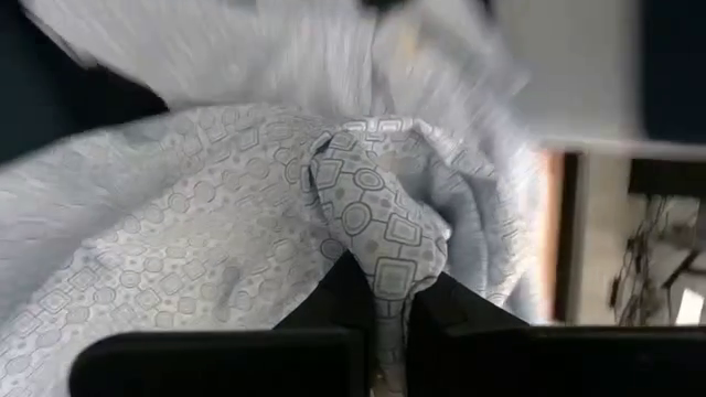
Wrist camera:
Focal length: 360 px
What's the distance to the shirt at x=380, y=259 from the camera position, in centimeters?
The shirt at x=380, y=259 sits about 8.3 centimeters away.

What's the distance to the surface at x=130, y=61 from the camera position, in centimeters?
The surface at x=130, y=61 sits about 16.5 centimeters away.

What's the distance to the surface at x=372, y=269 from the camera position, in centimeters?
The surface at x=372, y=269 sits about 8.1 centimeters away.

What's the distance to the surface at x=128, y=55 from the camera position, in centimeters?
The surface at x=128, y=55 sits about 16.4 centimeters away.

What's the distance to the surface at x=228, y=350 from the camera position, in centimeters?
The surface at x=228, y=350 sits about 3.4 centimeters away.

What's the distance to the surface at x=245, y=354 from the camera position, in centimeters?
The surface at x=245, y=354 sits about 3.4 centimeters away.

